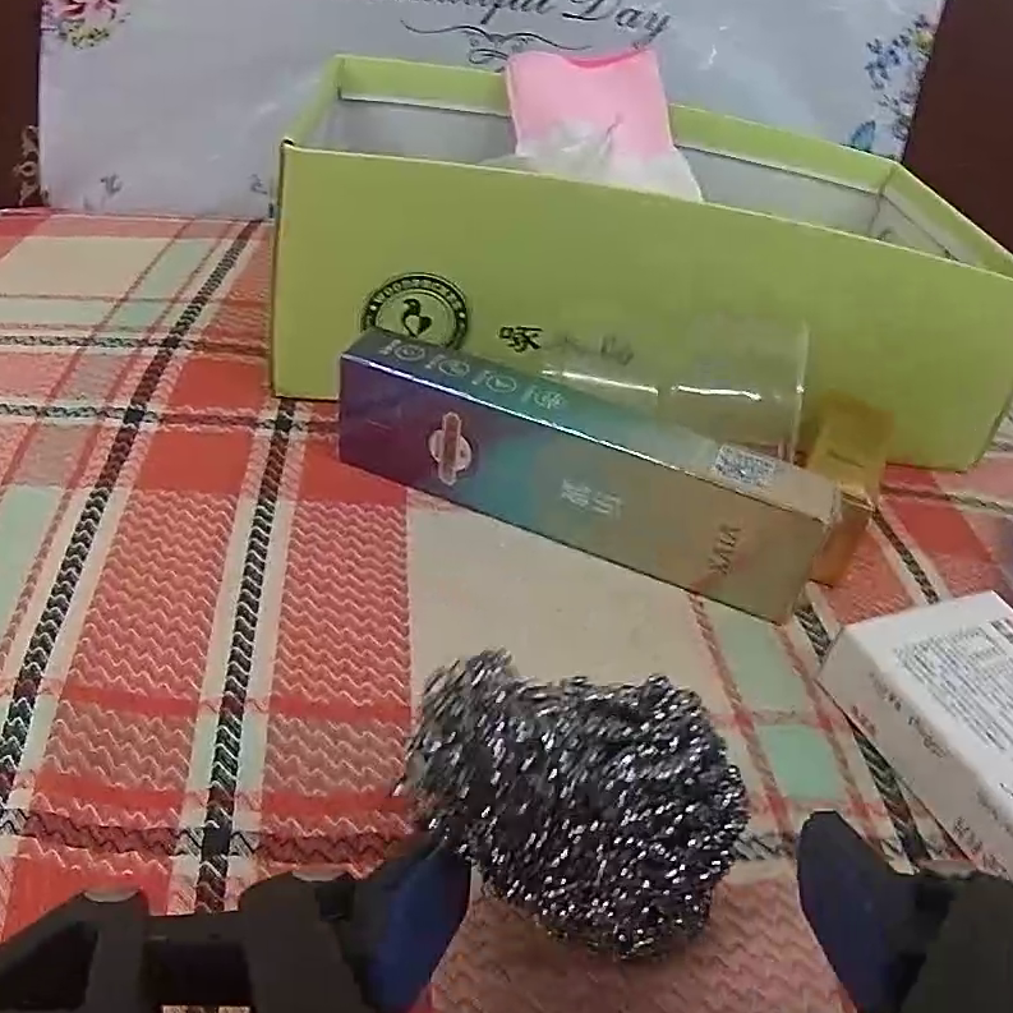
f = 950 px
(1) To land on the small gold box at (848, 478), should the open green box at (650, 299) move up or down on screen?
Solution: down
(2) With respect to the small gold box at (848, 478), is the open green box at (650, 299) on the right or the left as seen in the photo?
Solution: left
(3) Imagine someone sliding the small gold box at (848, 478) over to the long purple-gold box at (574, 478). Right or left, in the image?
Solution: left
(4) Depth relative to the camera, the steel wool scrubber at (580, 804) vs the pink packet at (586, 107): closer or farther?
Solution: closer
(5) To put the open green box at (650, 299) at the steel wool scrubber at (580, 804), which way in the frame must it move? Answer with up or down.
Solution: down
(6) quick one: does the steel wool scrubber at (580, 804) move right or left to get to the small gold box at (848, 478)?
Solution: right
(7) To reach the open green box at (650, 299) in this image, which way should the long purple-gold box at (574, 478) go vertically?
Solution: up
